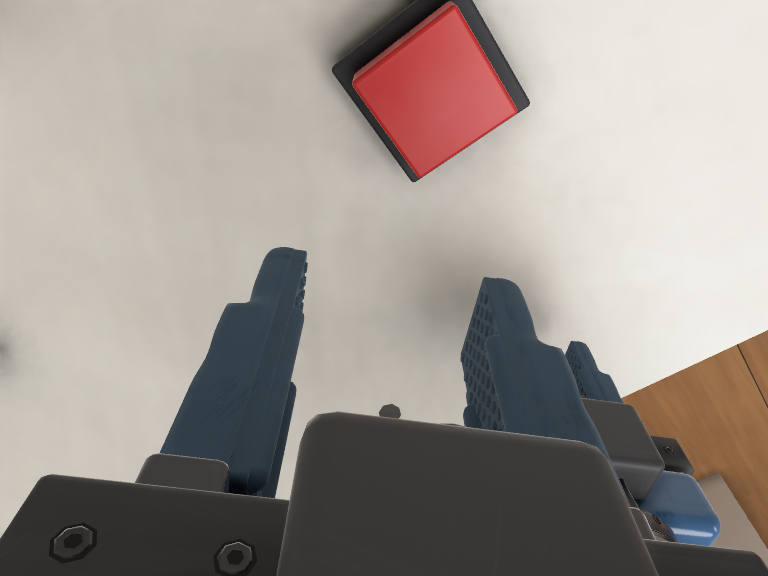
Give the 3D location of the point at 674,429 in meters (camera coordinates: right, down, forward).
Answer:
(0.900, 0.438, 1.734)

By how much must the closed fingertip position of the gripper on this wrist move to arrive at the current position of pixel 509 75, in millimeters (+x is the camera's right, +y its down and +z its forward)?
(60, -108, 114)

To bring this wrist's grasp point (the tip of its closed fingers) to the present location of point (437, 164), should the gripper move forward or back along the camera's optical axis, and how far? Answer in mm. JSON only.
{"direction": "forward", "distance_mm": 114}

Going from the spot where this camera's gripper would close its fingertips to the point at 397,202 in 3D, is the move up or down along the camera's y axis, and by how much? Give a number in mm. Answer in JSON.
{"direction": "up", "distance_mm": 56}

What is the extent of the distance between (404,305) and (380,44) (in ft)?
0.540

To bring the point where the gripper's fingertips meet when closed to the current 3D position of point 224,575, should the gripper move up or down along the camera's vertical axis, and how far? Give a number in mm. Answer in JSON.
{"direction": "down", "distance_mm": 27}

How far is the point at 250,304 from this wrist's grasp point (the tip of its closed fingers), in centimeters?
4.7

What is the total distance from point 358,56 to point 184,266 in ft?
0.568

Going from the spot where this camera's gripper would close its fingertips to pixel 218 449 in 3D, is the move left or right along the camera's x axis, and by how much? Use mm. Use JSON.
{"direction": "left", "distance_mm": 27}

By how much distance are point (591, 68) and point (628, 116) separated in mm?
35

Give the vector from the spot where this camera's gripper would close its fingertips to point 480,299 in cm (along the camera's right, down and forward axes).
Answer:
(2.5, -0.2, -0.8)

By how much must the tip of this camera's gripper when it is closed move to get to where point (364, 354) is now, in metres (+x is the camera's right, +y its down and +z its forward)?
(-0.015, 0.041, 0.232)

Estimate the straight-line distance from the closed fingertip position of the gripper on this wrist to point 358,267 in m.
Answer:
0.198

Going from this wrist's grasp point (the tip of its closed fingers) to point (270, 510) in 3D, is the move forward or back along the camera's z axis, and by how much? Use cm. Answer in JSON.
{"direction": "back", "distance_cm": 8.9}

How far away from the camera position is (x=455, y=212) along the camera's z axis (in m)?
0.335

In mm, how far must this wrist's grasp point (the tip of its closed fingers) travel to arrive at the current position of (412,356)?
238

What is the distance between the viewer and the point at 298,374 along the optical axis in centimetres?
40.0

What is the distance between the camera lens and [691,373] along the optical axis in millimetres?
1619

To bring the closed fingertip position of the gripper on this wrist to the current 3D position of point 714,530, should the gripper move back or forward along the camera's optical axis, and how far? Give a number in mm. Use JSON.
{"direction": "forward", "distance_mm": 65}

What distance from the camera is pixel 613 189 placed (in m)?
0.327
